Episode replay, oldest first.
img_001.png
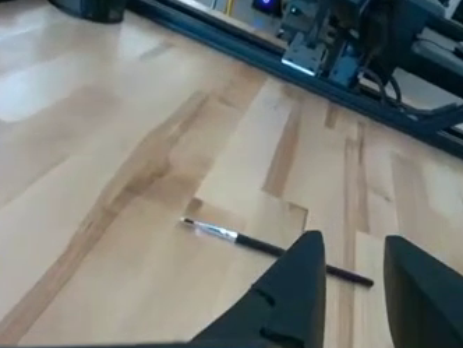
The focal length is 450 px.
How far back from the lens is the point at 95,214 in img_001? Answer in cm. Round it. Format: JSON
{"estimate_cm": 30}
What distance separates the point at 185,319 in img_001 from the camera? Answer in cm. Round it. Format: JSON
{"estimate_cm": 25}
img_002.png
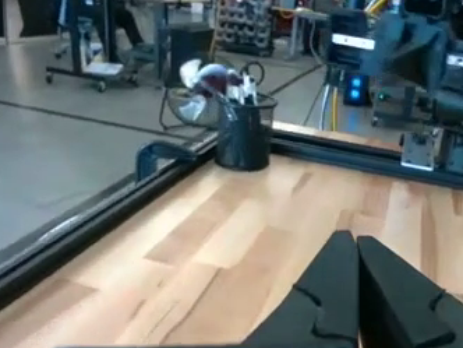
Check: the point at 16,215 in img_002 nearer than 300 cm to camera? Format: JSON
{"estimate": true}
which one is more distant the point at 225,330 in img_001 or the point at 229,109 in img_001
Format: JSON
{"estimate": "point at 229,109 in img_001"}
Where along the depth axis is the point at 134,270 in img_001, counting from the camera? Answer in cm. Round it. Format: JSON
{"estimate_cm": 27}
